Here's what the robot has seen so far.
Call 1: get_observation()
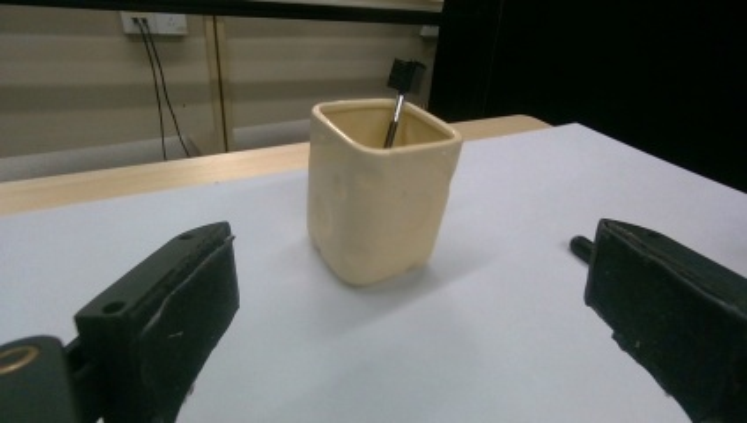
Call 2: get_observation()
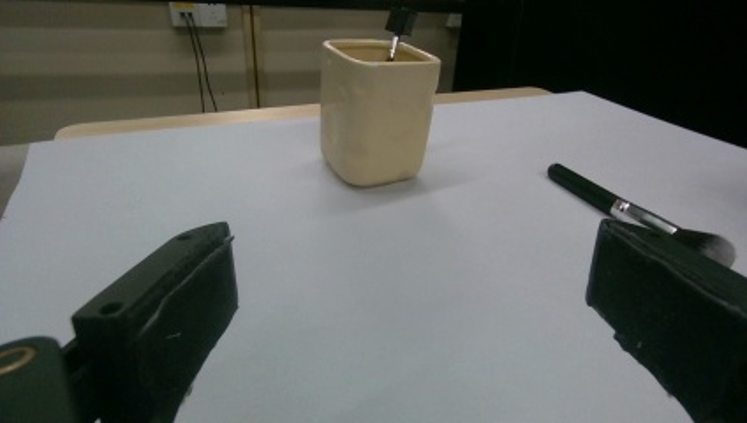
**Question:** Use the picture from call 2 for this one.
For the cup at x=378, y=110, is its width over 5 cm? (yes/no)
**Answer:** yes

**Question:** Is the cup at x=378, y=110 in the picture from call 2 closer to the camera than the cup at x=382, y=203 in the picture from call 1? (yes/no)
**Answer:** no

